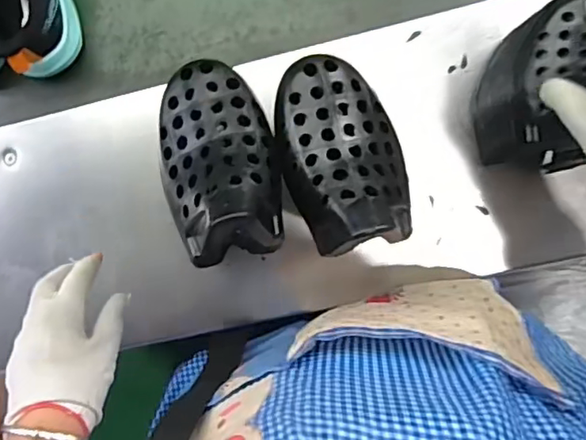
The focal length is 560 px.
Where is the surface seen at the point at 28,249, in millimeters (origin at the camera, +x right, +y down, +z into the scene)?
(-262, 29, 528)

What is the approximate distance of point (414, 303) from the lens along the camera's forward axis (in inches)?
17.94

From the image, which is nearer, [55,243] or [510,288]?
[55,243]

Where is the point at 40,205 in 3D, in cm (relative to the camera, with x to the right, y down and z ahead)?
(-24.9, -1.3, 52.4)

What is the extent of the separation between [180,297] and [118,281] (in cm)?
6.4

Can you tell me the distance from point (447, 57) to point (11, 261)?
46.0 cm

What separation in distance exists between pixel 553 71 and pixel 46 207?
45.1cm

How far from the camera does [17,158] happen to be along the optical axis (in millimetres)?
520

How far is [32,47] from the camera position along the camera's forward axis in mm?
458

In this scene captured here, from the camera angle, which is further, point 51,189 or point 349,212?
point 51,189

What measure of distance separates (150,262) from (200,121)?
0.240 metres

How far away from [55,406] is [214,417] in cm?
10.4

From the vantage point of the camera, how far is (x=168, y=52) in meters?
0.531

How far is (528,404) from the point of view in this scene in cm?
35.5

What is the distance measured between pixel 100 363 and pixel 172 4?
1.114ft

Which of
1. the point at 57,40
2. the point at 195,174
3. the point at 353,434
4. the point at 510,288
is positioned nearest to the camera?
the point at 353,434

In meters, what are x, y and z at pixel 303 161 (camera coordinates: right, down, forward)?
(0.005, -0.038, 0.355)

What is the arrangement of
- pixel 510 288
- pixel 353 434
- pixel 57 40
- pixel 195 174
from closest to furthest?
1. pixel 353 434
2. pixel 195 174
3. pixel 57 40
4. pixel 510 288

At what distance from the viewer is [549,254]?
0.537 metres

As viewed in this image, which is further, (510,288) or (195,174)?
(510,288)

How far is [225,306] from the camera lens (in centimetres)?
56.9

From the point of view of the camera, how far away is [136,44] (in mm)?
531

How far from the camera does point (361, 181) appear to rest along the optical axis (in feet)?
1.132
